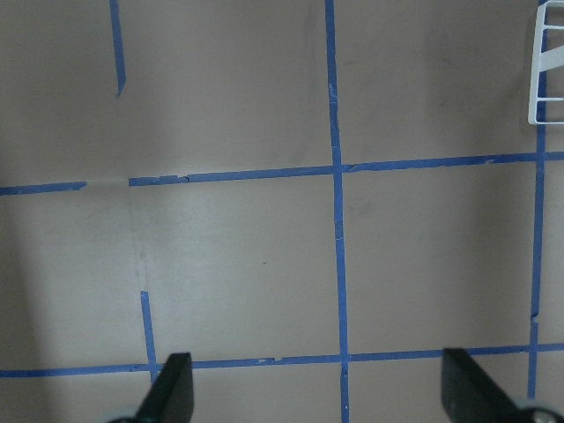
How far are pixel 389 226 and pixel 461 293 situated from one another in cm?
12.4

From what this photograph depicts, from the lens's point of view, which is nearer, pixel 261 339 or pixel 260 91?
pixel 260 91

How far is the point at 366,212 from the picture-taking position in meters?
0.491

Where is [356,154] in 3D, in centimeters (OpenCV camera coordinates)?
(8.5, -6.7, 48.0)

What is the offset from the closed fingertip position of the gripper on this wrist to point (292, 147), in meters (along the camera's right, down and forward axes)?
(-0.002, -0.133, 0.321)

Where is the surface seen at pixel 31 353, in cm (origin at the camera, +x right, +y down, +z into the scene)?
(-32.7, 18.4, 52.8)

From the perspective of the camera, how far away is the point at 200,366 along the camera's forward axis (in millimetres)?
525

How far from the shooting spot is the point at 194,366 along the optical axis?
525 mm

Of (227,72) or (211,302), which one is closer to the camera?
(227,72)

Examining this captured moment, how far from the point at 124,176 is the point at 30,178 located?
11.6 centimetres

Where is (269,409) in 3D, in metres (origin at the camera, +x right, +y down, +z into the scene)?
(-0.019, 0.257, 0.532)

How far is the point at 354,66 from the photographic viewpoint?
1.528 feet

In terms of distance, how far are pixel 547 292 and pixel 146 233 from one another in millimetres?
496

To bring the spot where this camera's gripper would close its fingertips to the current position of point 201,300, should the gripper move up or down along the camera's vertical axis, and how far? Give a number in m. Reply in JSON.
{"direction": "down", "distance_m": 0.054}

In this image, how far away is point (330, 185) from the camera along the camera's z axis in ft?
1.596

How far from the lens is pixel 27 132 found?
0.485 metres

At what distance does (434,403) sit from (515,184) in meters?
0.292

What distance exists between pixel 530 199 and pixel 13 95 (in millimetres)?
621

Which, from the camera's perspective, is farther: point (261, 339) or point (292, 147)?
point (261, 339)

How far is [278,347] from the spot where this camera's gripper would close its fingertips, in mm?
377

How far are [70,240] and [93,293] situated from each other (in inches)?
2.84

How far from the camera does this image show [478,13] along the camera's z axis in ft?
1.489

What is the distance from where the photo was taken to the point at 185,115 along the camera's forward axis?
18.83 inches

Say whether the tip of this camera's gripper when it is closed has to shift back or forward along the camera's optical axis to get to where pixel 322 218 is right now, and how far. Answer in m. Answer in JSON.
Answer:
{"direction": "forward", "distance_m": 0.333}

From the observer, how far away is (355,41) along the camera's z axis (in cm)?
46.2
